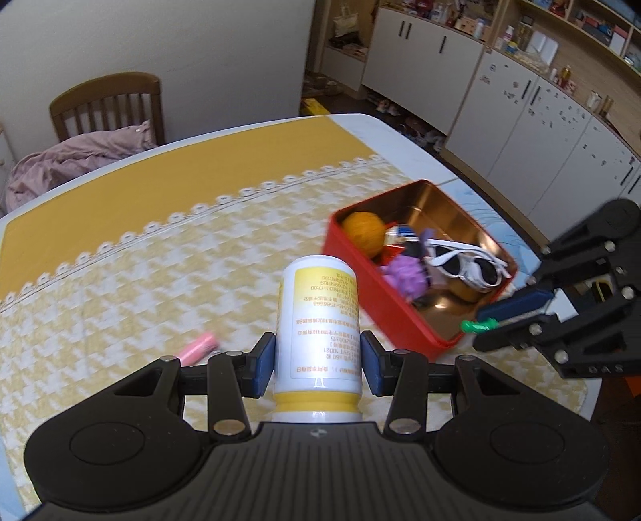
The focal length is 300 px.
Q: What's the distance from my viewpoint to the purple toy at pixel x=405, y=277 (inches)? Round it. Spell it out.
A: twelve inches
Q: What's the distance from my viewpoint to the pawn at pixel x=477, y=325 (inches)? Round it. Spell it out.
A: seven inches
Q: What's the distance from my viewpoint to the tin at pixel x=385, y=297 (inches)? Round it. Spell it out.
A: eleven inches
Q: What's the distance from my viewpoint to the pink tube at pixel x=199, y=347 (inches)? Round it. Spell it out.
A: ten inches
Q: What's the distance from my viewpoint to the wooden chair at pixel x=109, y=109 (inches)? Round it. Spell it out.
A: twenty-nine inches
Q: What's the distance from my viewpoint to the orange ball at pixel x=363, y=231 (inches)? Round it. Spell it out.
A: thirteen inches
Q: The surface at x=325, y=320 or the surface at x=170, y=305: which one is farther away from the camera?
A: the surface at x=170, y=305
Q: What's the range from the camera to the surface at x=344, y=375 (inches)? Round it. Spell it out.
A: five inches
